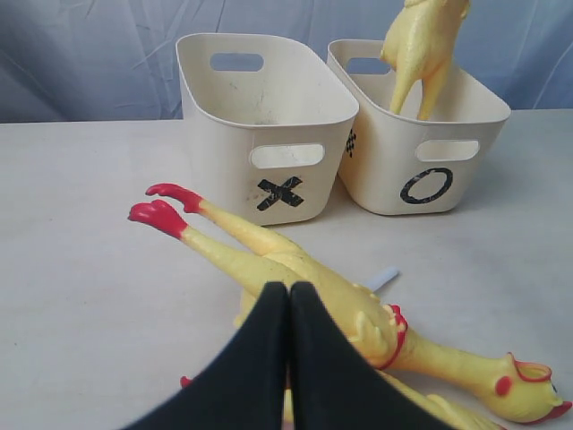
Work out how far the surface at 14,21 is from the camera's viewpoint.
approx. 0.717 m
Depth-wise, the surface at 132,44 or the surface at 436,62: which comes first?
the surface at 436,62
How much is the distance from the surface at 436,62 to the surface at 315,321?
approx. 0.499 m
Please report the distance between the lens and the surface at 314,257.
approx. 0.496 m
